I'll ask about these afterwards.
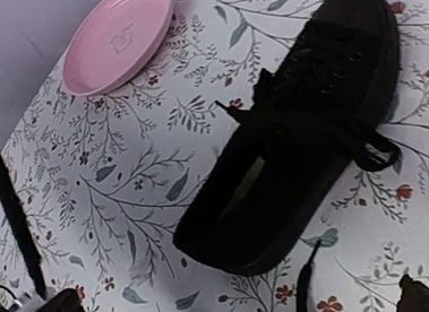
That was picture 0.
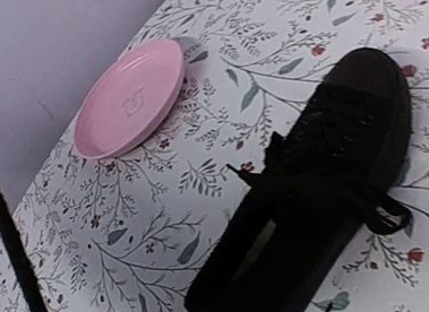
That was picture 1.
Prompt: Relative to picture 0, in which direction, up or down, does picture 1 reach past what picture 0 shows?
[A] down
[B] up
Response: [B]

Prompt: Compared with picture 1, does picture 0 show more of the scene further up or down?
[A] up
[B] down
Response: [B]

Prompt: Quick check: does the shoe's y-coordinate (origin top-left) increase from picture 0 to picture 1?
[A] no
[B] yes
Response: [B]

